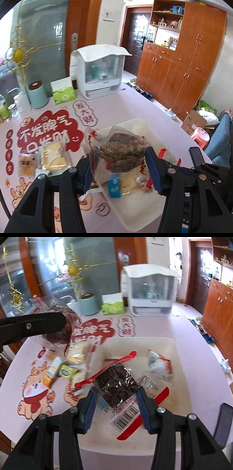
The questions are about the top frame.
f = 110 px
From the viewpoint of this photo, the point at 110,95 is 27 inches away.
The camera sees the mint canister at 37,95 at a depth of 19 inches.
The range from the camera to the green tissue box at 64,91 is 22 inches.
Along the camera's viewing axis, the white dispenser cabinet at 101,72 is 22 inches out.
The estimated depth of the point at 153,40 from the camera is 75 inches.
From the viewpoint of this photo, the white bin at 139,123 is 17 inches away.
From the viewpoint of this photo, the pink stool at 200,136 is 44 inches away.
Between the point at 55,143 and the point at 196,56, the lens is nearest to the point at 55,143.
